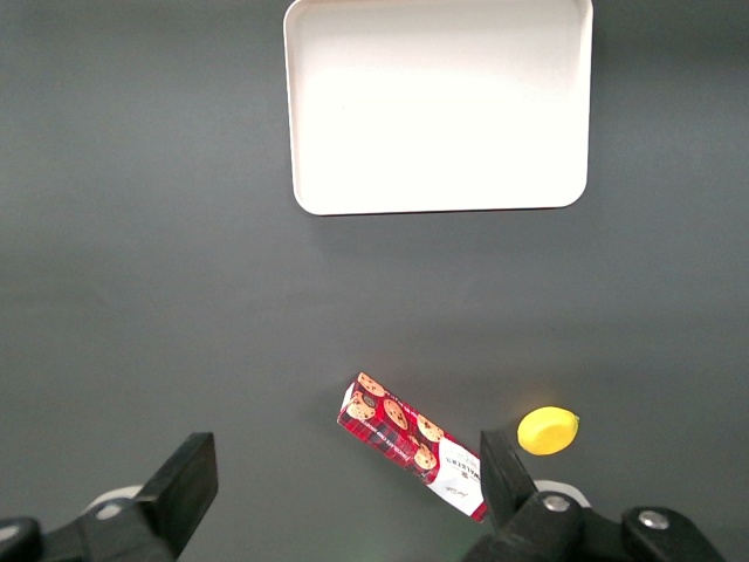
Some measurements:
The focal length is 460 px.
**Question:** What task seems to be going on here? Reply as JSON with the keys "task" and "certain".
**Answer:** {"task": "picking up items from the table, perhaps to put them in the tray", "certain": false}

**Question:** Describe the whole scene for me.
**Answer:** A white rectangular tray with rounded corners sits on a plain grey surface at the top of the view. Nearer the bottom are a red box with cookies pictured on it and a yellow lemon. Black gripper parts reach in from the bottom left and bottom right.

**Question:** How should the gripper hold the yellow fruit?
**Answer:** Gently, around its middle

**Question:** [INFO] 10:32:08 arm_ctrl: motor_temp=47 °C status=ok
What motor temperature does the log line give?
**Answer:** 47 °C

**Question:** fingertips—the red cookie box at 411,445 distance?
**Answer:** 44 cm

